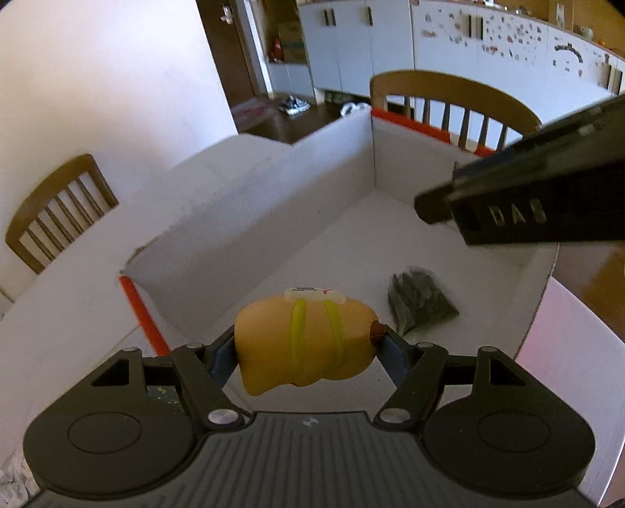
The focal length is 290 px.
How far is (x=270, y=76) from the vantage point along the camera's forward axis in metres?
2.476

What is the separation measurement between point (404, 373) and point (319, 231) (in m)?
0.197

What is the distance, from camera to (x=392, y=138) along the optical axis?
0.840 ft

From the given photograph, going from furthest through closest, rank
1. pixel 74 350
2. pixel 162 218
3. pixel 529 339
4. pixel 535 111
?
1. pixel 535 111
2. pixel 162 218
3. pixel 74 350
4. pixel 529 339

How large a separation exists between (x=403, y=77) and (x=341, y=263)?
23.30 inches

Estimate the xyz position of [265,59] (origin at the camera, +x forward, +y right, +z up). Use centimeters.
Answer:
(234.6, -43.4, 197.8)

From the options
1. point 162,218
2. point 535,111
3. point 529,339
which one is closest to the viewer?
point 529,339

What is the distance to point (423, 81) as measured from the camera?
563mm

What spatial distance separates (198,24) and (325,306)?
1240mm

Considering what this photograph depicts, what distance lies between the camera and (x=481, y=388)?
0.064 meters

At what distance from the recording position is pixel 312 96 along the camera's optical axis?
2324 mm

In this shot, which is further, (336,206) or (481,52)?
(481,52)

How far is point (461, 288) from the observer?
213mm

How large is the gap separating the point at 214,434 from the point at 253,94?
3.252 m

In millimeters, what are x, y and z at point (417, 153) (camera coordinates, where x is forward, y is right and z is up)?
(244, 99, 100)

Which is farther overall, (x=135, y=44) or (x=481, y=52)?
(x=481, y=52)

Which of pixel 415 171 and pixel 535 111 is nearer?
pixel 415 171

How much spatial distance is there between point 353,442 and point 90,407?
0.208 ft

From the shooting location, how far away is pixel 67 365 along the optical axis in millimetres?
224

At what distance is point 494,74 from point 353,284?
5.483 ft

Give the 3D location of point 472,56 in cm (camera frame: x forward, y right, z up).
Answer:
(113.5, 90.2, 113.4)

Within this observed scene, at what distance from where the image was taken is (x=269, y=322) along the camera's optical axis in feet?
0.407

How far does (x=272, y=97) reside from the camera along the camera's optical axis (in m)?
2.645
